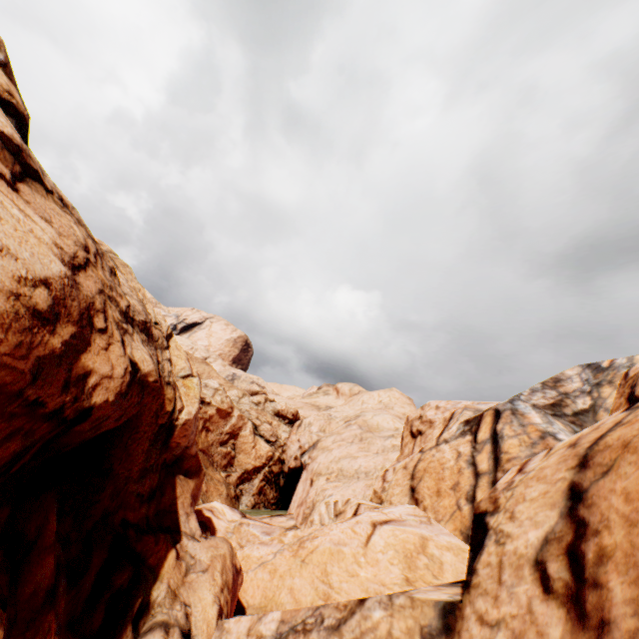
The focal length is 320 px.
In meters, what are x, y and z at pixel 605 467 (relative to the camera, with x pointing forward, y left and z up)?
(5.48, -4.91, -2.54)

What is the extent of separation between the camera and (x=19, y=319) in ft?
14.6

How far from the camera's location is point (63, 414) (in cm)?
536

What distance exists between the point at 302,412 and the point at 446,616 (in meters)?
38.8

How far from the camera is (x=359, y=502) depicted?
1747 cm

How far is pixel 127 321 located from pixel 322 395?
5088 centimetres

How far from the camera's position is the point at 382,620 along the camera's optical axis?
22.3ft

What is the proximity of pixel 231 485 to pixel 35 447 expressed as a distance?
86.8ft

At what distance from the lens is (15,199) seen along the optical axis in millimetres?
5930

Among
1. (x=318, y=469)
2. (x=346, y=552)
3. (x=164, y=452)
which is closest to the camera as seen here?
(x=164, y=452)

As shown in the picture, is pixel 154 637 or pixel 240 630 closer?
pixel 154 637

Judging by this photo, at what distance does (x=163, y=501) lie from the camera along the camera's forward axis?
1117 centimetres

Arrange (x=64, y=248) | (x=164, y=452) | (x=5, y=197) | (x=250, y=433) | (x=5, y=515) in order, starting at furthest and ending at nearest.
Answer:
(x=250, y=433)
(x=164, y=452)
(x=64, y=248)
(x=5, y=197)
(x=5, y=515)

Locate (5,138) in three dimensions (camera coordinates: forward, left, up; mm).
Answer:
(6320, 6212, 3585)

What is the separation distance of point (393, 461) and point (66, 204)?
73.3 feet

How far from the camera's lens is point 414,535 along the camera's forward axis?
12969mm

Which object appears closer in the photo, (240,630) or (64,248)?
(64,248)

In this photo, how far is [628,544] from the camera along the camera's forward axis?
13.5 ft

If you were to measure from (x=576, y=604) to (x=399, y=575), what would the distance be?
29.6 feet

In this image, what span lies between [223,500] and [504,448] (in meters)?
22.3

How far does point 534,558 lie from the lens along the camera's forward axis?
18.0ft

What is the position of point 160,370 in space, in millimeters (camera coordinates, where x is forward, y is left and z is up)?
(11781, 5872, -1896)

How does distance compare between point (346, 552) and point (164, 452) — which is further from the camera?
point (346, 552)
